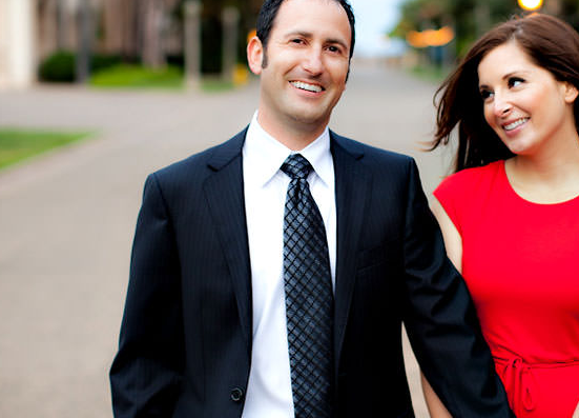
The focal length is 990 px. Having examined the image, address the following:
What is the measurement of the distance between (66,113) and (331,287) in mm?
27899

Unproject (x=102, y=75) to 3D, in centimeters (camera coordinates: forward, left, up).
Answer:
(4806, 893, 639)

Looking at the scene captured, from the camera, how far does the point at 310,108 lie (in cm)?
214

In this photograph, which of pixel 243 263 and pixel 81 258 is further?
pixel 81 258

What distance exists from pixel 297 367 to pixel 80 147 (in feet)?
58.9

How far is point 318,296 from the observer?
85.3 inches

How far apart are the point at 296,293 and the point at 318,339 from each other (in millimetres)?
114

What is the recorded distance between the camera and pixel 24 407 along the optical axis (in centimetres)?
559

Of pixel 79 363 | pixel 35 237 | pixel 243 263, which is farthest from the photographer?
pixel 35 237

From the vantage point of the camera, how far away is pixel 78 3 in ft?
169

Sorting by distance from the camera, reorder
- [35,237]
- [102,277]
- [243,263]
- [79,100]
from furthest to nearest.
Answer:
[79,100] → [35,237] → [102,277] → [243,263]

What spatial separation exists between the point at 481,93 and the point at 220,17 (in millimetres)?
61185

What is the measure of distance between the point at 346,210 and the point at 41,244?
8.46 m

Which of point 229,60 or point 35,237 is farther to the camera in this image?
point 229,60

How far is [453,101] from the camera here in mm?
2557

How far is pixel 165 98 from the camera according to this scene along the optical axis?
37.2 m

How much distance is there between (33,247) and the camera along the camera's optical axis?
10.1 metres

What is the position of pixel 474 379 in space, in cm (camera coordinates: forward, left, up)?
(221, -42, -39)

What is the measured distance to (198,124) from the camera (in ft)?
81.0

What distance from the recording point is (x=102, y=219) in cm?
1153

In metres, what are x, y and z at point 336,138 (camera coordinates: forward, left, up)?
(2.33, -0.11, 0.17)

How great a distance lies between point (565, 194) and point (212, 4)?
2393 inches

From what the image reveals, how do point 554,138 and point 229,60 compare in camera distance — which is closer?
point 554,138
